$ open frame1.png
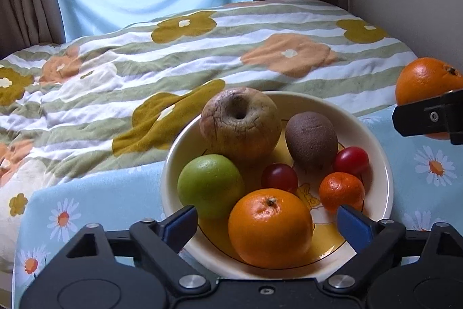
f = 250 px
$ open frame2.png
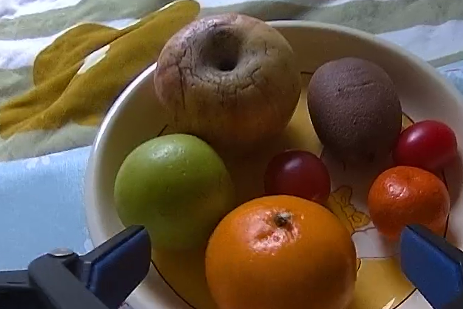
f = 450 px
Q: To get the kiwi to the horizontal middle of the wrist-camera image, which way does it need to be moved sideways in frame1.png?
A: left
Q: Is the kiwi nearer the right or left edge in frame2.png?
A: right
